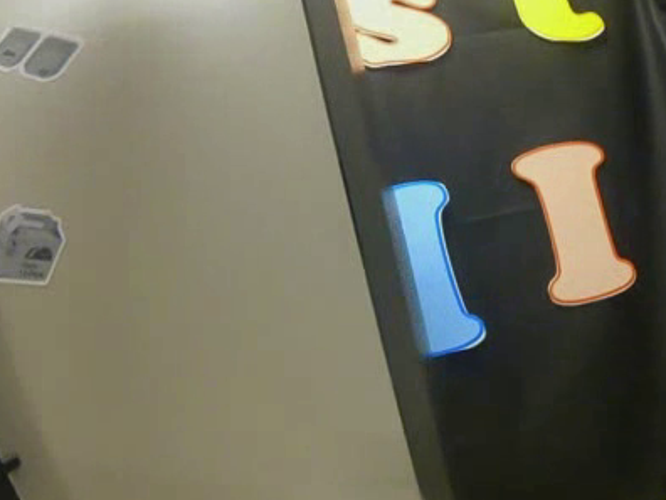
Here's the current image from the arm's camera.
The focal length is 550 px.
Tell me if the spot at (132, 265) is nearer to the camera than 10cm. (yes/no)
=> no
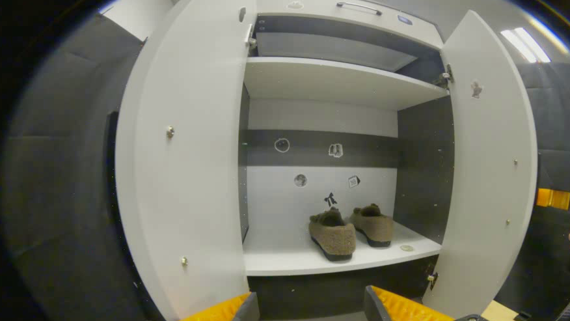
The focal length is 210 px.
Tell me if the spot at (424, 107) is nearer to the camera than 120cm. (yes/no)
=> yes
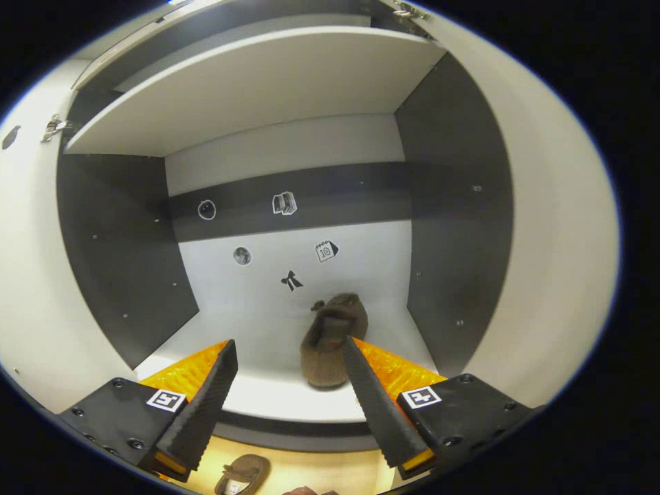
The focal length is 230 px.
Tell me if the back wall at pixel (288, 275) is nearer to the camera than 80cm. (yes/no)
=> yes
